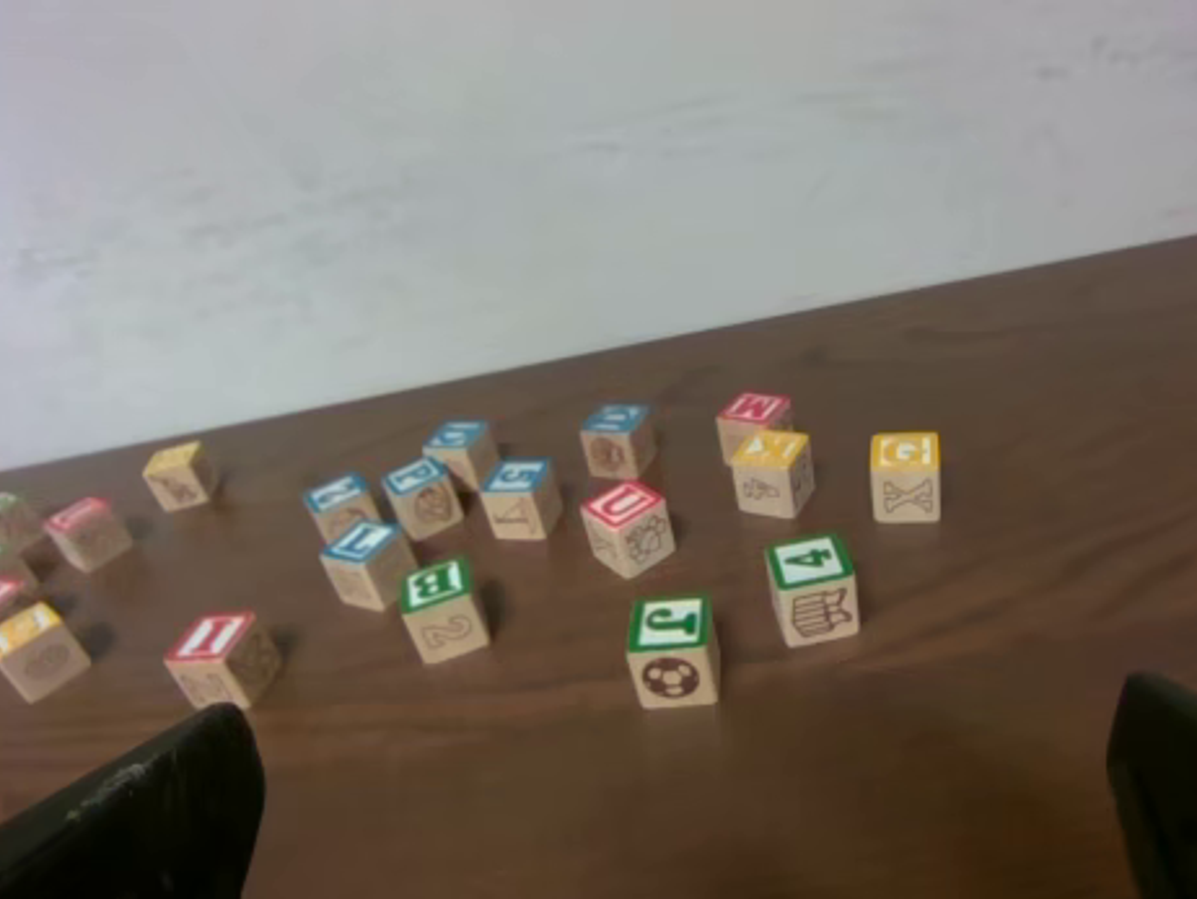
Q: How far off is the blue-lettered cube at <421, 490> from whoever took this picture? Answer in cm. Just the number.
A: 44.2
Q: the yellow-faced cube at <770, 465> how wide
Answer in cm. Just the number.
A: 3.9
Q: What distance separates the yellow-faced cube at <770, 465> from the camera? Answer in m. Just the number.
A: 0.397
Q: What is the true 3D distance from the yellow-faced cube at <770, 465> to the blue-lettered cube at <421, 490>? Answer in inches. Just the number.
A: 7.3
